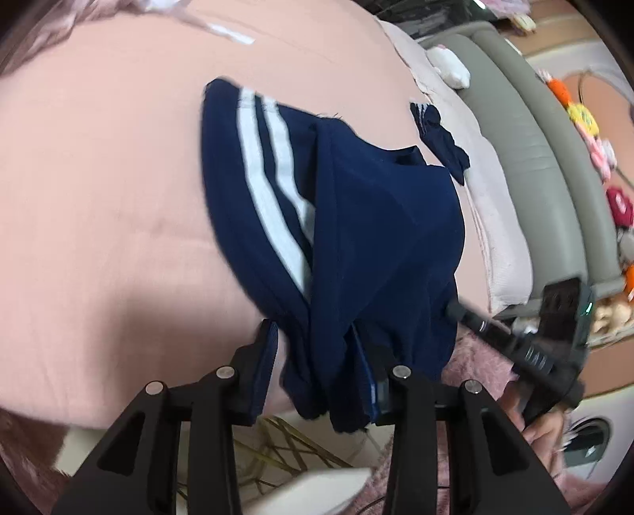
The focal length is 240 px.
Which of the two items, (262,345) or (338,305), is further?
(338,305)

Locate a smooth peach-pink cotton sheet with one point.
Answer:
(99,190)

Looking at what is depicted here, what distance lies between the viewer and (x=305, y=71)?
19.6 cm

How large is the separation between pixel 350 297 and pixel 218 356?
7.0 cm

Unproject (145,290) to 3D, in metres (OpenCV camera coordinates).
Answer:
(-0.070, 0.011, 0.085)

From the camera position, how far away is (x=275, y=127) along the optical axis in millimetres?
134

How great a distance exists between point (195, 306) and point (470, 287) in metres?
0.391

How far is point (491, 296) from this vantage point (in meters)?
0.400

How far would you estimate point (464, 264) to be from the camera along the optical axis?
336 mm

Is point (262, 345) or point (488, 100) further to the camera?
point (488, 100)

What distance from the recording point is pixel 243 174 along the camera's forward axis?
0.119 meters

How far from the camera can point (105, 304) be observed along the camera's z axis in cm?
7.2

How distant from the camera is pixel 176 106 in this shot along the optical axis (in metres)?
0.107

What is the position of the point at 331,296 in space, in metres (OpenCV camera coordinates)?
(0.009, 0.015, 0.109)

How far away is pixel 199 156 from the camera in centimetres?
11.3

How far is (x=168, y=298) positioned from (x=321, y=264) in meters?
0.071

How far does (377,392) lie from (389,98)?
0.428 m

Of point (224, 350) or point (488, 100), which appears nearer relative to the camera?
point (224, 350)
